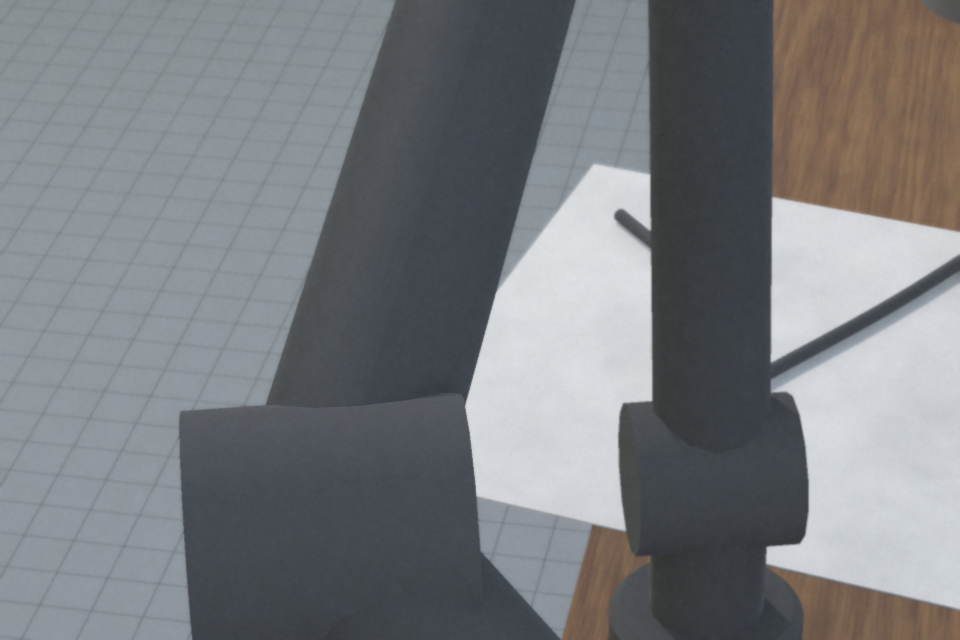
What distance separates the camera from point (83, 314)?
2.821 meters

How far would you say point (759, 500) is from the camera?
3.203 feet

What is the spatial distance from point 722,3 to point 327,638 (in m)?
0.398

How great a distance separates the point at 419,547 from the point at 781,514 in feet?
1.417

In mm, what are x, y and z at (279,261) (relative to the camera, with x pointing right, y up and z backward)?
(-214, 63, -2905)

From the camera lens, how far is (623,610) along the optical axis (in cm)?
103.1

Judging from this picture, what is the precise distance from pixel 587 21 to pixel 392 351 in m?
2.814

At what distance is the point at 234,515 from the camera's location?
563 millimetres

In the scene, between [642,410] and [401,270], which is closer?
[401,270]

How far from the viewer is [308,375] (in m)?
0.592

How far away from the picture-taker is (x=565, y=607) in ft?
7.879

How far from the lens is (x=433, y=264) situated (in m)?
0.607

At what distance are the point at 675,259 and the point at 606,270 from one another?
13.85 inches

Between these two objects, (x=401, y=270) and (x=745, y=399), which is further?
(x=745, y=399)

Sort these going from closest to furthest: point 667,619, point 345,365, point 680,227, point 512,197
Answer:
point 345,365, point 512,197, point 680,227, point 667,619

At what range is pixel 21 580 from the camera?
244.6 cm

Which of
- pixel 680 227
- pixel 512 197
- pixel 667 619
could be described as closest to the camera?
pixel 512 197

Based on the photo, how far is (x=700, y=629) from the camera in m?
1.014

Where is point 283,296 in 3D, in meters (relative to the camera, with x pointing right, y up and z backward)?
(-0.206, 0.025, -2.845)

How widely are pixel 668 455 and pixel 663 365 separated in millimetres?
32

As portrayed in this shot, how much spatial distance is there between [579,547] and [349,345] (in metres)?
1.896

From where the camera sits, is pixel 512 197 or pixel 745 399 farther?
pixel 745 399

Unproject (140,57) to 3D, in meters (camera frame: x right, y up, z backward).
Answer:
(-0.414, 0.320, -3.313)
